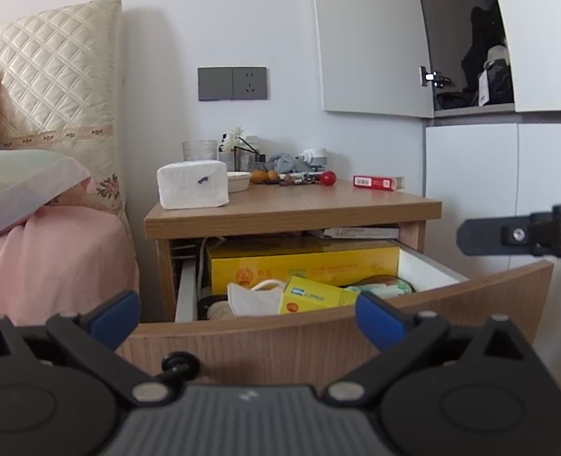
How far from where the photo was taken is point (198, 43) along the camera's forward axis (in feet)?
2.349

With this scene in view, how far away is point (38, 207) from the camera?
378mm

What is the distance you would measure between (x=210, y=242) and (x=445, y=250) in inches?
27.34

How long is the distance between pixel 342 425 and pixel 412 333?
43mm

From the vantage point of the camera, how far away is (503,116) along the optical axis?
617 mm

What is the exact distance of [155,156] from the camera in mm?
753

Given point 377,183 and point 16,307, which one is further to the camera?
point 377,183

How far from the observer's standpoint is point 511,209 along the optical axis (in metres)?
0.606

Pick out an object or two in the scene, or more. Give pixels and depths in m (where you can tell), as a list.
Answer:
- pink sheet [6, 272]: 0.238 m
- white plastic bag [256, 299]: 0.357 m
- glass [200, 151]
- white tissue pack [193, 184]: 0.405 m
- wooden bedside table [290, 207]: 0.412 m
- red packet [378, 182]: 0.571 m

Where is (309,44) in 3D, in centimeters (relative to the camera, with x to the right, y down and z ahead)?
(8.5, -47.7, 77.7)

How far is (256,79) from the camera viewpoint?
2.524 ft

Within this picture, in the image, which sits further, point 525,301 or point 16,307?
point 525,301

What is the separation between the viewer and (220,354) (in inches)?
7.26

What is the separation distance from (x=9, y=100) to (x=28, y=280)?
0.544m

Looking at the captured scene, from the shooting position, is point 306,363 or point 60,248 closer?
point 306,363

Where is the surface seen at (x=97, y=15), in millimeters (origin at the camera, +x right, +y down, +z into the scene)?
(-405, -480, 553)

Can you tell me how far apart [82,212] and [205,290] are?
0.313m

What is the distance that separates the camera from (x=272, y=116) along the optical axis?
799 millimetres
